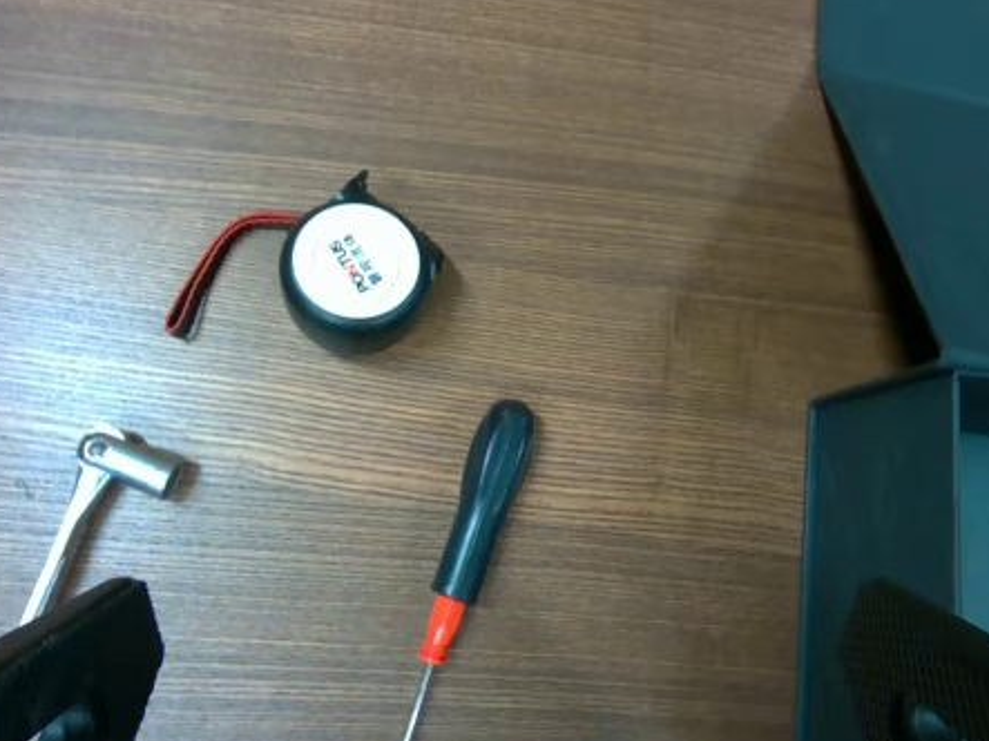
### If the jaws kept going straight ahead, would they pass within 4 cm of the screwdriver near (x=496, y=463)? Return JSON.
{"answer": false}

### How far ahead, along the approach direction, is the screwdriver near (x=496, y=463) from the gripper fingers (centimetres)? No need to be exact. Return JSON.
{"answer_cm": 15}

